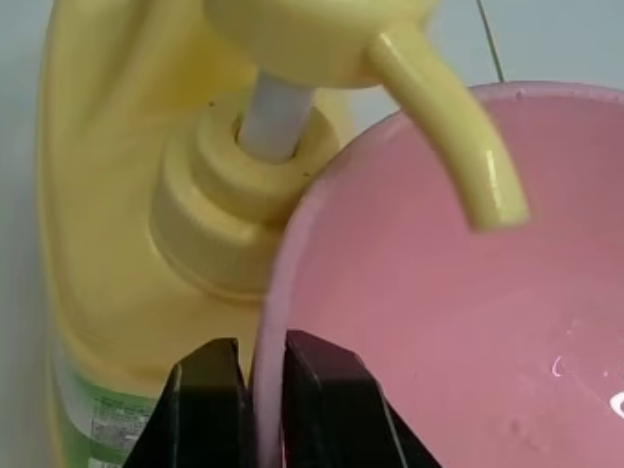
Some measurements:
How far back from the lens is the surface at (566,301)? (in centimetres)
14.6 centimeters
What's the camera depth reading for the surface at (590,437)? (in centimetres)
14.5 centimeters
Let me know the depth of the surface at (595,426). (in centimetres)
14.6 centimeters
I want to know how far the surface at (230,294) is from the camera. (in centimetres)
12.6 centimeters
